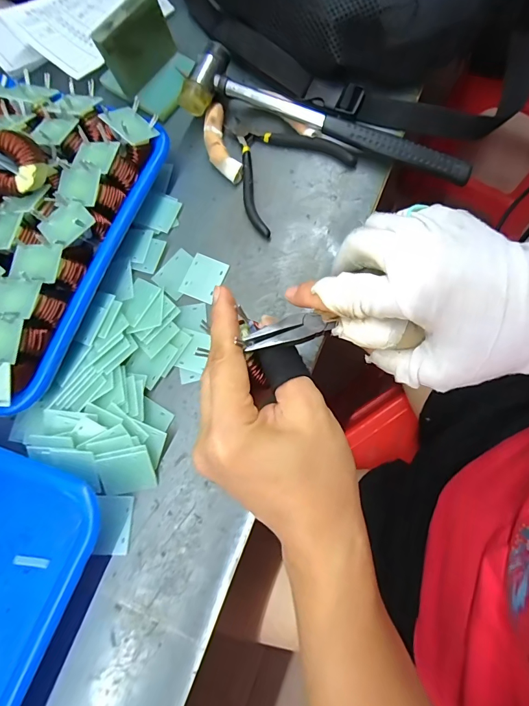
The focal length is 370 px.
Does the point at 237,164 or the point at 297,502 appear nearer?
the point at 297,502

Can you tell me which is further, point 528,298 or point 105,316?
point 105,316

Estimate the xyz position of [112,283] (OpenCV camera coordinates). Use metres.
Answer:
(-0.117, -0.058, 0.300)

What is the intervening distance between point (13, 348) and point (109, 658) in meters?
0.202

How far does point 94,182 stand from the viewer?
27.5 centimetres

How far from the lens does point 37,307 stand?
0.268 meters

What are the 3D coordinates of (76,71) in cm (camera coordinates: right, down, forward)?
(-17.1, -26.0, 32.5)

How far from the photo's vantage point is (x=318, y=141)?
0.971ft

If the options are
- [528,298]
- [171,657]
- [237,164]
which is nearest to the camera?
[528,298]

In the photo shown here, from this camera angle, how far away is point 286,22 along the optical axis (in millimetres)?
281

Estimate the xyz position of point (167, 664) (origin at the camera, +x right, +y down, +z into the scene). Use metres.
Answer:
(-0.057, 0.186, 0.268)

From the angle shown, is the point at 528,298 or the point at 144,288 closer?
the point at 528,298

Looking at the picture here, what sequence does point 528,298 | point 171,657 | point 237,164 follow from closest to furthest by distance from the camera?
point 528,298, point 171,657, point 237,164

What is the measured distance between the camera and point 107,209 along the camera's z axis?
0.940 feet

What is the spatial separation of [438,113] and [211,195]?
0.698 ft

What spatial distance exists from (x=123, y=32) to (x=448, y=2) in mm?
262

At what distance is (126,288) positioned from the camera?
11.83 inches

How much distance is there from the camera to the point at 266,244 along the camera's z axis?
0.973 ft

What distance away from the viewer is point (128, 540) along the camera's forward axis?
280 millimetres

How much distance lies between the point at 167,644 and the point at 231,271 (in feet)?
0.814

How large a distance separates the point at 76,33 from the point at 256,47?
18.2cm

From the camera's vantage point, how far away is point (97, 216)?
284mm

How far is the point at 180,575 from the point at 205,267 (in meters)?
0.212
